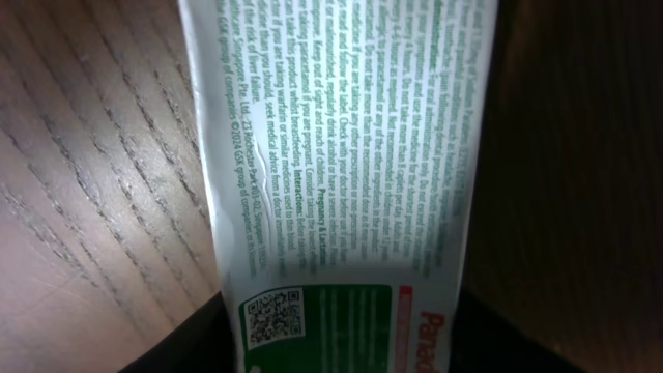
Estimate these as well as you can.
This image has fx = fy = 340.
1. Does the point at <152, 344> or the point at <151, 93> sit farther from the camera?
point at <152, 344>
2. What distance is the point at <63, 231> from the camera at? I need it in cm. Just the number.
9.4
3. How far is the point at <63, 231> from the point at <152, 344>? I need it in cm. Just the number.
4.4
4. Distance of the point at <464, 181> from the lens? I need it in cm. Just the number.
6.8
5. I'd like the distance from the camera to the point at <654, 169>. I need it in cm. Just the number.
8.7
